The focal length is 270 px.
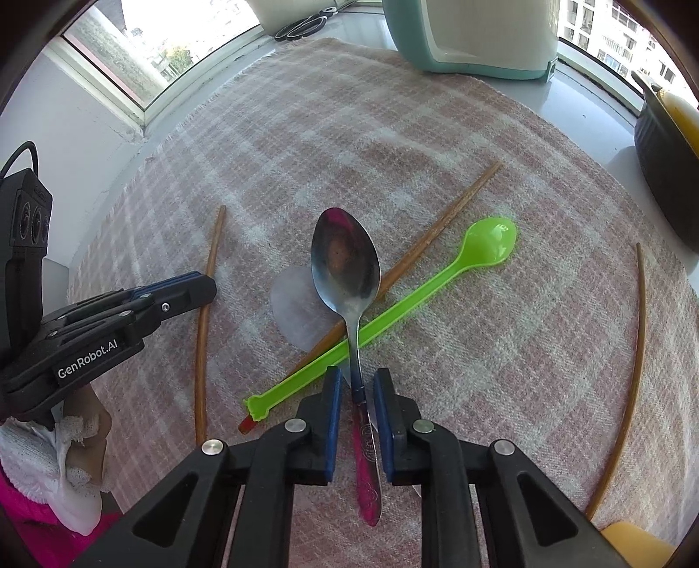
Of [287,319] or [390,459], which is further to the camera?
[287,319]

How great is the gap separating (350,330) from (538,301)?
0.320ft

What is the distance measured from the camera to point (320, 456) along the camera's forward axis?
0.067 meters

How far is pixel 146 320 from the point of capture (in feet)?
0.339

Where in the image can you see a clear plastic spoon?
[292, 310]

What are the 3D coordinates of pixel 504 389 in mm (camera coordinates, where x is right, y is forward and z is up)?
(74, 110, -41)

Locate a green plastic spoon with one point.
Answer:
[437, 279]

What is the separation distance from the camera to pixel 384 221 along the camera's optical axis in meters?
0.144

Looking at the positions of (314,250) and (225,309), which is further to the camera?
(225,309)

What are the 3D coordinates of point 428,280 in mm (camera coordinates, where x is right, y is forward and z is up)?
(38, 131, 12)

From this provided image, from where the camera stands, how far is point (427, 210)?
13.9 centimetres

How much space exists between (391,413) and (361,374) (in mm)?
48

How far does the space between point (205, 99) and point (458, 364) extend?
0.439 m

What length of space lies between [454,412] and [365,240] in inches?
3.65

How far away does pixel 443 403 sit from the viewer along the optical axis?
11.7 cm

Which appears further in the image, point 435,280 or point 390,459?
point 435,280

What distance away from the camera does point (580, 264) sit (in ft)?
0.361

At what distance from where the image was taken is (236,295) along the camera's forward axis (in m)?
0.158

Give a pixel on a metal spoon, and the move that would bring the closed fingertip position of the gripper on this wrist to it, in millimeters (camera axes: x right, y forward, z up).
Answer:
(344, 261), offset (-4, -7, 56)

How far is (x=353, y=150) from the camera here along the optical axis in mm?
160
